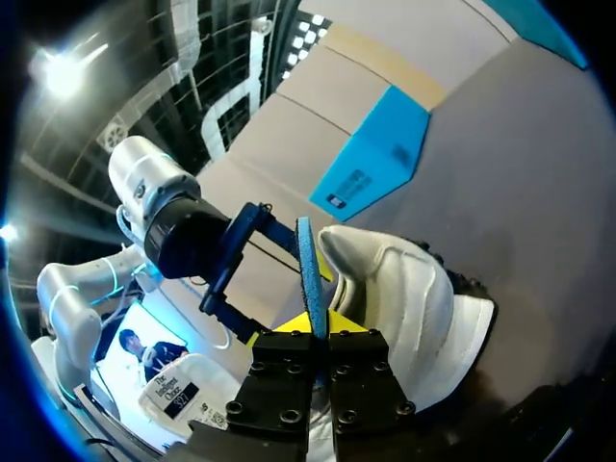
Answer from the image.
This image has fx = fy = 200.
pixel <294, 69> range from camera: 5 feet.
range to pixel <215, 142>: 16 feet.
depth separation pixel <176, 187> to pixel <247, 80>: 13 feet.
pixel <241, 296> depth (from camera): 5 feet.
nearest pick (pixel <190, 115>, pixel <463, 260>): Pixel <463, 260>.
